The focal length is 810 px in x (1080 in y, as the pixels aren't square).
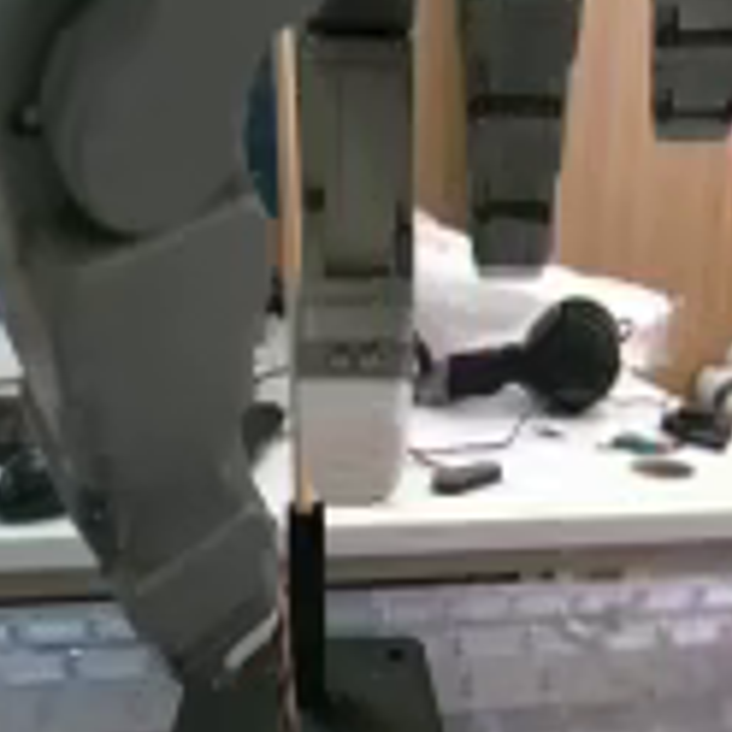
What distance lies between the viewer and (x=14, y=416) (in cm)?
81.8

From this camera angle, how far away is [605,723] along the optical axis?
223 millimetres

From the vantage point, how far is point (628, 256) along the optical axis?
250.7cm

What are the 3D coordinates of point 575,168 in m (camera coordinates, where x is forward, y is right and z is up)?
(2.467, 0.646, 0.459)

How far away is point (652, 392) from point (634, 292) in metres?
0.11

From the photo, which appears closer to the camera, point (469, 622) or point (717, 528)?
point (469, 622)

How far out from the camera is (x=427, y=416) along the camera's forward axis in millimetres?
889

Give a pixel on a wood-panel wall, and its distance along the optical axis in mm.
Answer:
[616, 221], 2492 mm

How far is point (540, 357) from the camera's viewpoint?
0.89m

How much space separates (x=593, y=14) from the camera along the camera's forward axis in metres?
2.43

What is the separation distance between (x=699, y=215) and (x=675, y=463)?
6.572 feet

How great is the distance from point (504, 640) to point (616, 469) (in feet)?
1.56

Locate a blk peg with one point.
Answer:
(309, 569)

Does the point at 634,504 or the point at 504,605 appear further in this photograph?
the point at 634,504

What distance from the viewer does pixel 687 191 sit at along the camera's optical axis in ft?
8.22

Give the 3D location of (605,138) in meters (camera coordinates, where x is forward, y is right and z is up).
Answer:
(2.465, 0.738, 0.529)

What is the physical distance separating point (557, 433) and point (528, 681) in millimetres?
595

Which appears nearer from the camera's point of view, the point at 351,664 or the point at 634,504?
the point at 351,664

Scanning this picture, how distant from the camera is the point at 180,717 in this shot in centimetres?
21.5
